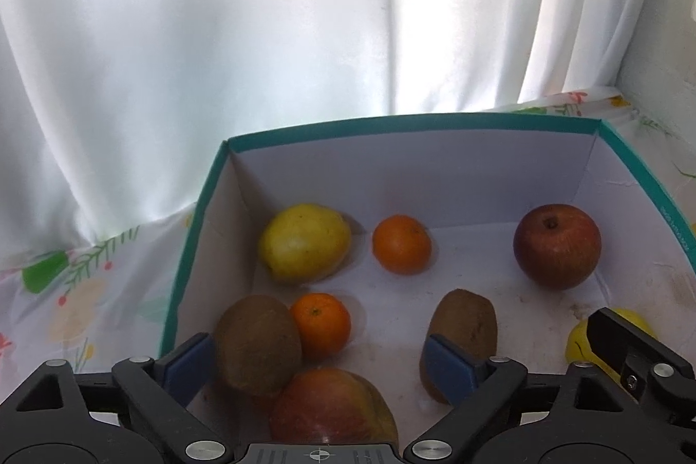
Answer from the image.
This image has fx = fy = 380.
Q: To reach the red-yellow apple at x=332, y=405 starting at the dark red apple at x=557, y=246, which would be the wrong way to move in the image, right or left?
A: right
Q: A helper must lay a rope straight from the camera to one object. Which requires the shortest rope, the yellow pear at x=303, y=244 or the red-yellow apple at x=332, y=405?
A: the red-yellow apple
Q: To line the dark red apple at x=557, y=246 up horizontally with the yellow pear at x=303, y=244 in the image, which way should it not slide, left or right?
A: right
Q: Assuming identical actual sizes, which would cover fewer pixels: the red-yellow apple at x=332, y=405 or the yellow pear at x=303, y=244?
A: the yellow pear
